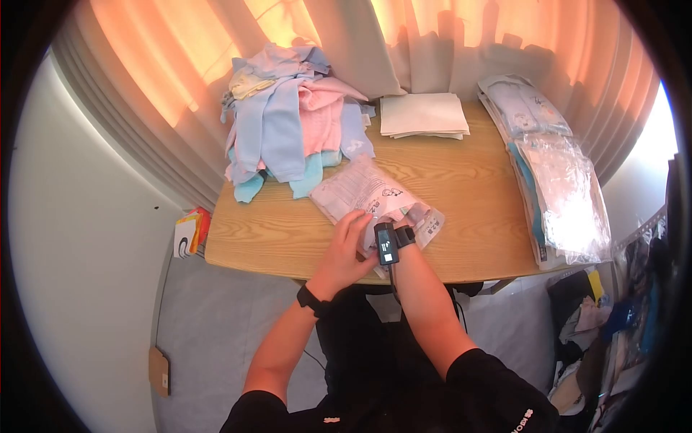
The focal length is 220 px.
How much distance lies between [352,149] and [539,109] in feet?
2.012

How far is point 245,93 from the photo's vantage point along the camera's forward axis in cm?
49.9

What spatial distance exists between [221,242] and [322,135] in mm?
424

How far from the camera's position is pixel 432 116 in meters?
0.579

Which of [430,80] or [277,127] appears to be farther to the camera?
[430,80]

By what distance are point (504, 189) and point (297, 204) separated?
0.540 m

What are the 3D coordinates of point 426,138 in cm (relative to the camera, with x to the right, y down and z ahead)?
(22.3, -20.3, 59.4)

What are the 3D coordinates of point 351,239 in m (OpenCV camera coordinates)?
(0.004, 0.054, 0.384)

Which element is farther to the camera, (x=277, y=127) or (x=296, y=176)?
(x=296, y=176)

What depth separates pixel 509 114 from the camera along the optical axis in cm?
47.6

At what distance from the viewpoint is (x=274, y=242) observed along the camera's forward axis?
52.5 centimetres

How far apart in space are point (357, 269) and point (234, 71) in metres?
0.763

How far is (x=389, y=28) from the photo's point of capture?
1.468ft

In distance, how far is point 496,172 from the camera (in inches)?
19.17

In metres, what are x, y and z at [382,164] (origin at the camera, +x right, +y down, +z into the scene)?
(0.088, -0.117, 0.576)

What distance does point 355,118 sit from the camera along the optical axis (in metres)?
0.606

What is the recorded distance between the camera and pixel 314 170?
1.928ft

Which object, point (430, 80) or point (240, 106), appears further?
point (430, 80)

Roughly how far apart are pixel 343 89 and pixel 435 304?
569 millimetres

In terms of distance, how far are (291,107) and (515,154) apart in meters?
0.570

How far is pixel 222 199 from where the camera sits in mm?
637
